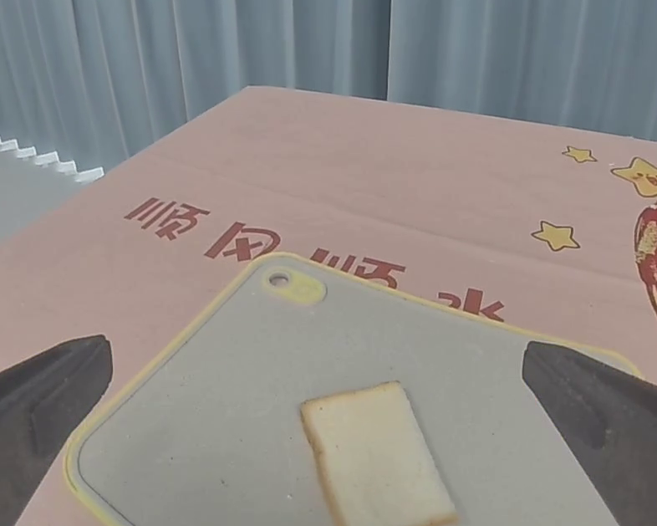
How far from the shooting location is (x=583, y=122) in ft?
2.938

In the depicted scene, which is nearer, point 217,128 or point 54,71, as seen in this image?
point 217,128

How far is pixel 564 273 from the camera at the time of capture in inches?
11.51

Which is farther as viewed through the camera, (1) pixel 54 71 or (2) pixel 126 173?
(1) pixel 54 71

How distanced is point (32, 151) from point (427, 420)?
2535 millimetres

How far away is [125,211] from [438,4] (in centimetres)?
83.6

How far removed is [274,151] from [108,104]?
1424mm

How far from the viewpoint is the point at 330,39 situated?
3.272ft

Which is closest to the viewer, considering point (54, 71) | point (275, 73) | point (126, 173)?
point (126, 173)

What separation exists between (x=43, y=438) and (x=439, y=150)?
42.0cm

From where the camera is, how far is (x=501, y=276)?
0.296m

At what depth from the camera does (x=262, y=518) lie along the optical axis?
0.186 m

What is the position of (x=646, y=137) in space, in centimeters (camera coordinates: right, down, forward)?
(73.7, -24.4, 84.3)

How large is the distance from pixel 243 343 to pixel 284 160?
0.222 m

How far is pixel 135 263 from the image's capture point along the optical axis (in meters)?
0.312

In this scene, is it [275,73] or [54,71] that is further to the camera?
[54,71]

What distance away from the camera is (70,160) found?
192.6cm

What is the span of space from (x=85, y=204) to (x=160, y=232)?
0.312 feet

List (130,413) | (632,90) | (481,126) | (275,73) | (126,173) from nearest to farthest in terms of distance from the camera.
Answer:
(130,413)
(126,173)
(481,126)
(632,90)
(275,73)

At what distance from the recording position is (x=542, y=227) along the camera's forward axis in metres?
0.331

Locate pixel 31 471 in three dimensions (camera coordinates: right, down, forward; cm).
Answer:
(-5.6, 4.4, 7.5)

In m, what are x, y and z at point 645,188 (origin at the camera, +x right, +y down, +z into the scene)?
(0.306, -0.054, 0.364)

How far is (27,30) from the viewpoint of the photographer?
1444 mm
